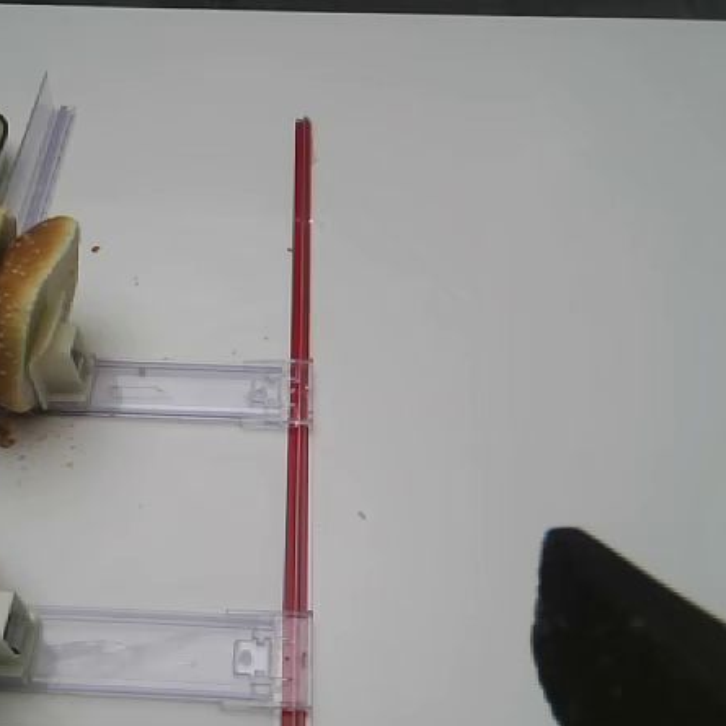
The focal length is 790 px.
How far is the red strip at (301, 423) from where the fingertips are? A rough figure will do. Don't use digits.
two hundred seventy-nine millimetres
